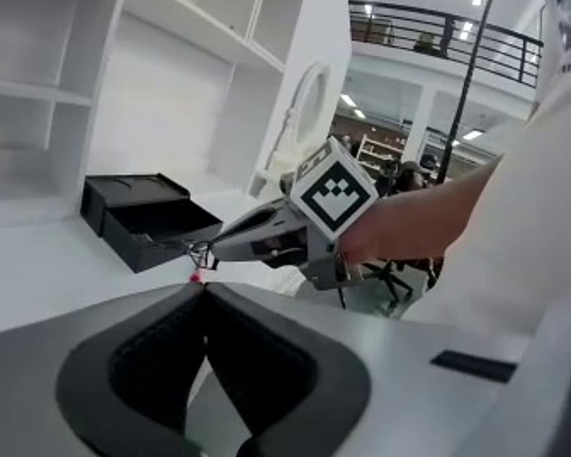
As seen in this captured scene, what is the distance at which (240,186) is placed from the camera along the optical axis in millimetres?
1057

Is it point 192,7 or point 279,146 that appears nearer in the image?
point 192,7

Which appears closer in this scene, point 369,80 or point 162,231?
point 162,231

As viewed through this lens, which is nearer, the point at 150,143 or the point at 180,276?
the point at 180,276

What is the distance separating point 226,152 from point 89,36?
749 millimetres

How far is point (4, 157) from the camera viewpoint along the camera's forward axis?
13.71 inches

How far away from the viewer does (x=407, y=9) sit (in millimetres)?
3396

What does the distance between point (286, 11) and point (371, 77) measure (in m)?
4.138

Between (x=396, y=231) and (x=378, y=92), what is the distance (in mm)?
5053

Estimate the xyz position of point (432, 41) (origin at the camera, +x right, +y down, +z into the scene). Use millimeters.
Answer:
(2720, -2881, 3586)

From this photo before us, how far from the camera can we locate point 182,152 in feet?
2.958

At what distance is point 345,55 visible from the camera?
2210mm

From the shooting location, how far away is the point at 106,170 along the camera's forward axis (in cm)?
64.1

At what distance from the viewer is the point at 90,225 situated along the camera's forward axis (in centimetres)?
42.0

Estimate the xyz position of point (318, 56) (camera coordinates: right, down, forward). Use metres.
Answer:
(0.311, -1.213, 1.646)

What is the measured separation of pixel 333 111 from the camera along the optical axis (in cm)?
248.9

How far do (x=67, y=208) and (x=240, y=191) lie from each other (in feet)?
2.287

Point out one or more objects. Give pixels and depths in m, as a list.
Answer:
- box (148, 221): 0.516 m
